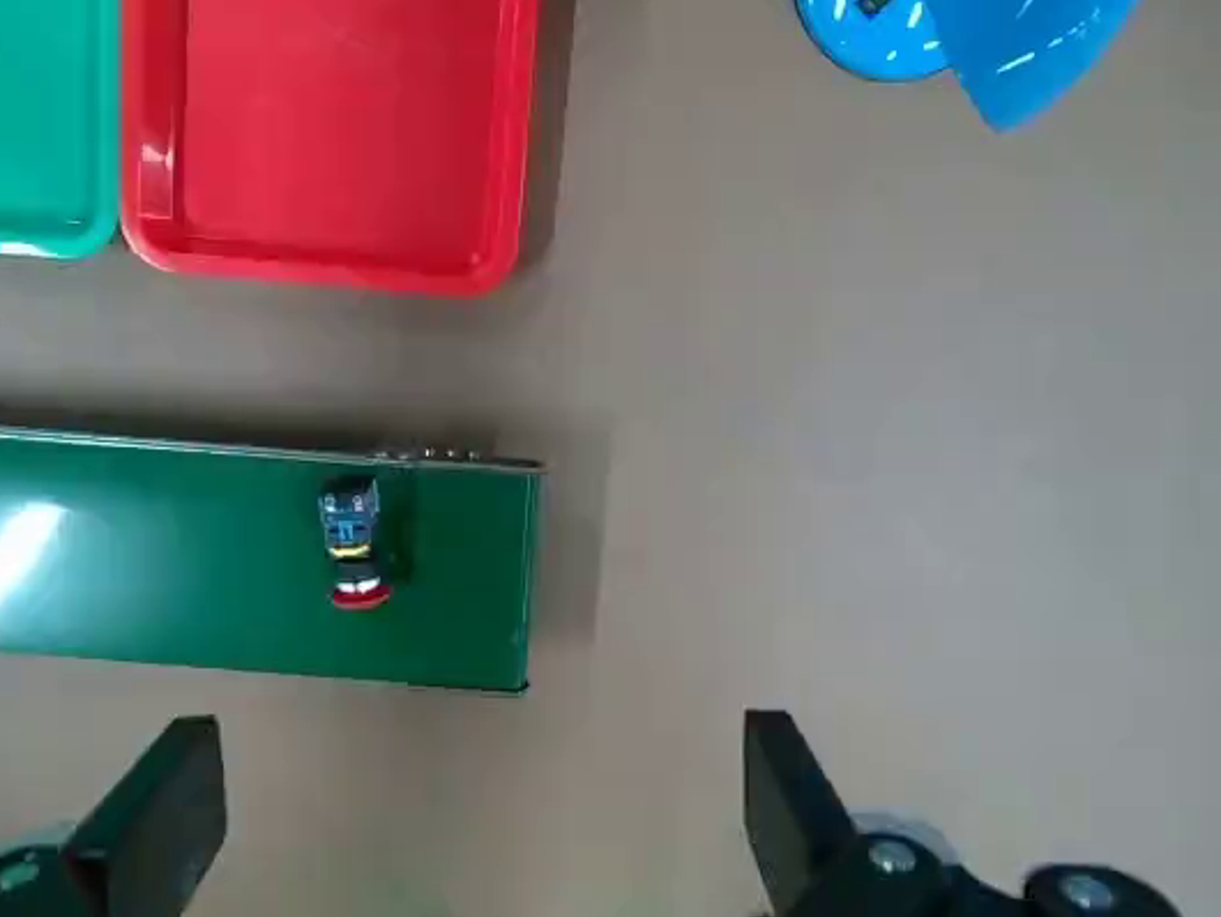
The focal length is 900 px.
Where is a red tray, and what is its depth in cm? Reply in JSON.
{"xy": [330, 3], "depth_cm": 58.7}
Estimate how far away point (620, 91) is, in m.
0.60
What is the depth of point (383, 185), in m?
0.61
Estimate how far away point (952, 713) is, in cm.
67.7
